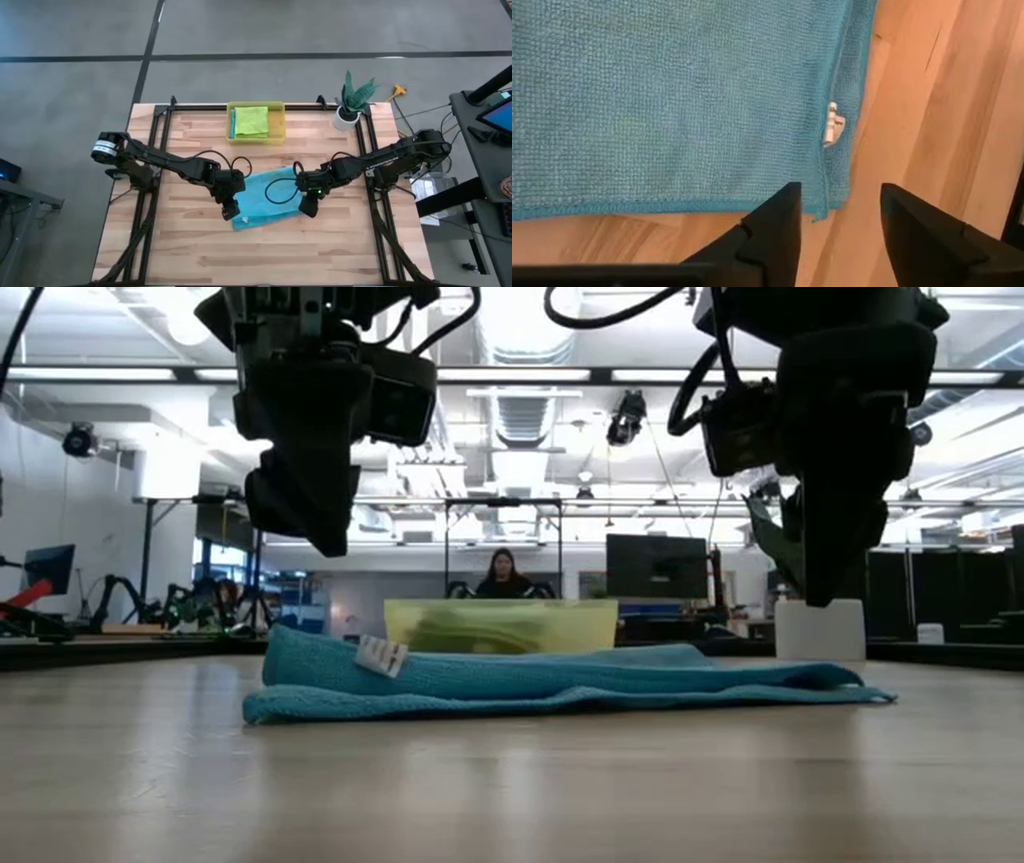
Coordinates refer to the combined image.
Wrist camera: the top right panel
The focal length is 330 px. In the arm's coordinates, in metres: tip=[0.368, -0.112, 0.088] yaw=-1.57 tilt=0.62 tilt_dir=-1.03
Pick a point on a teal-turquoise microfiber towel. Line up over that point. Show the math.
Teal-turquoise microfiber towel: pixel (655, 73)
Spot straight below the gripper: (754, 169)
Offset right in the picture ≈ -0.047 m
Offset up in the picture ≈ 0.047 m
Picture right, in the arm's axes = (cos(yaw), sin(yaw)) = (cos(-1.57), sin(-1.57)) = (0.001, -1.000)
Picture up, in the arm's axes = (-sin(yaw), cos(yaw)) = (1.000, 0.001)
Move = offset right · picture right + offset up · picture up = -0.047 · (0.001, -1.000) + 0.047 · (1.000, 0.001) = (0.047, 0.047) m
Target = tip + move = (0.368, -0.112) + (0.047, 0.047) = (0.415, -0.065) m
Distance to move = √(0.047² + 0.047²) = 0.066 m
Lined up before moving (within 0.02 m)? 0.066 ≥ 0.02, so no
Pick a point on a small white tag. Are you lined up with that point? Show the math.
Small white tag: pixel (832, 127)
Spot straight below the gripper: (754, 169)
Offset right in the picture ≈ 0.046 m
Offset up in the picture ≈ 0.023 m
Picture right, in the arm's axes = (cos(yaw), sin(yaw)) = (cos(-1.57), sin(-1.57)) = (0.001, -1.000)
Picture up, in the arm's axes = (-sin(yaw), cos(yaw)) = (1.000, 0.001)
Move = offset right · picture right + offset up · picture up = 0.046 · (0.001, -1.000) + 0.023 · (1.000, 0.001) = (0.023, -0.046) m
Target = tip + move = (0.368, -0.112) + (0.023, -0.046) = (0.391, -0.158) m
Distance to move = √(0.023² + (-0.046)²) = 0.051 m
Lined up (within 0.02 m)? 0.051 ≥ 0.02, so no
